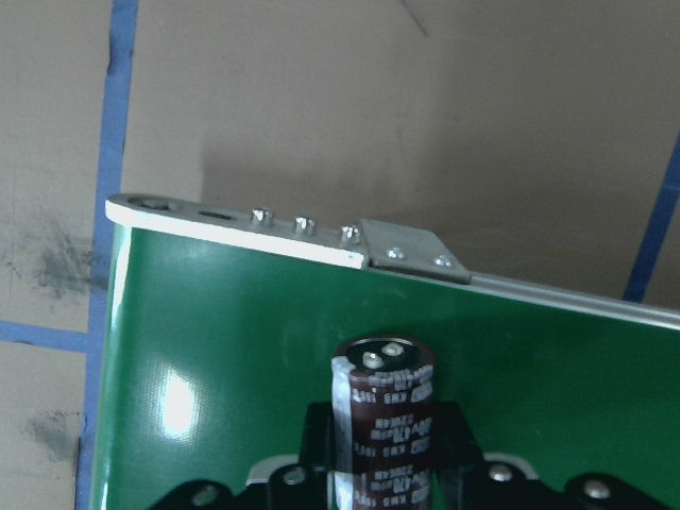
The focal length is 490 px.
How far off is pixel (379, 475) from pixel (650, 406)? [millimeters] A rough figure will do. 101 mm
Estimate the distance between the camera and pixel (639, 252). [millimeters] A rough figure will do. 225 mm
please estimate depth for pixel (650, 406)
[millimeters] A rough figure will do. 169 mm
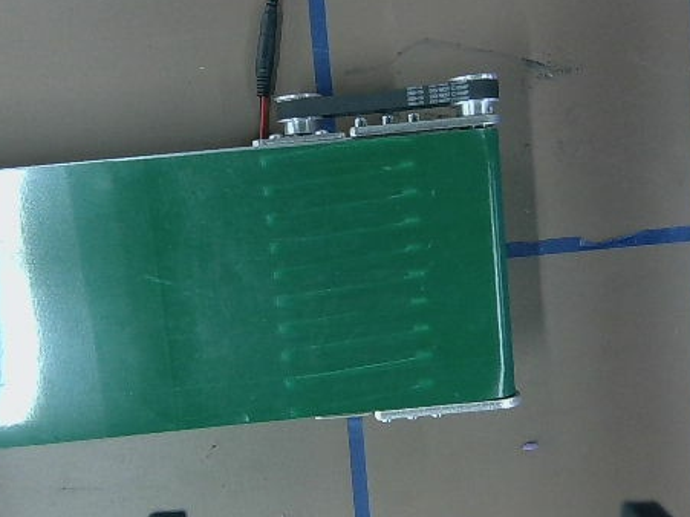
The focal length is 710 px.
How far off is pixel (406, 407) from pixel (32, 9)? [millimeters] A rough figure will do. 324 mm
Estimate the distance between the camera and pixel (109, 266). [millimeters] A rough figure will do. 385 mm
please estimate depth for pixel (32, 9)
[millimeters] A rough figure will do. 427 mm
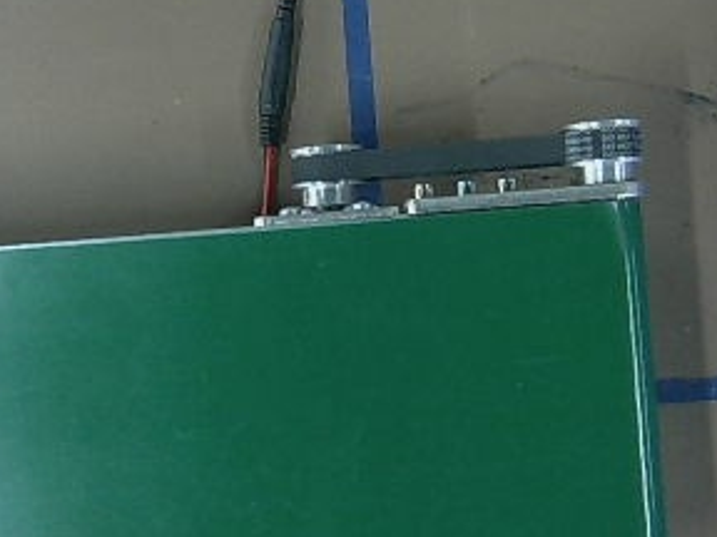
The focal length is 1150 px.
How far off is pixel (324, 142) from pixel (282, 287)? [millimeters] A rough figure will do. 83 mm
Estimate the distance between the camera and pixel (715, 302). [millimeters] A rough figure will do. 457 mm
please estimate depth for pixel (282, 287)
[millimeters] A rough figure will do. 393 mm
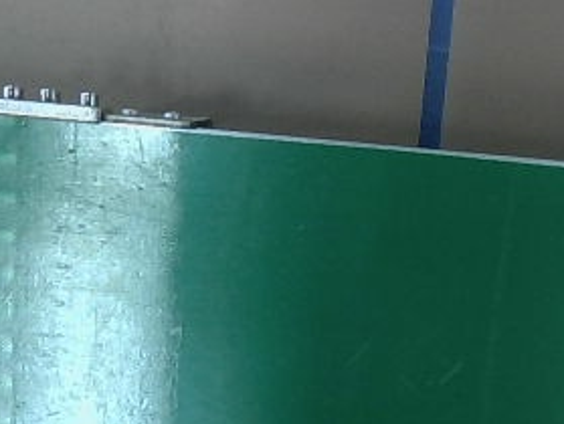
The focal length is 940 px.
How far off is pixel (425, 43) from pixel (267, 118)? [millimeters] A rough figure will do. 79 mm
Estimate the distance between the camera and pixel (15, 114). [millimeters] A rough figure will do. 364 mm
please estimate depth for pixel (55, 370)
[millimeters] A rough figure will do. 374 mm
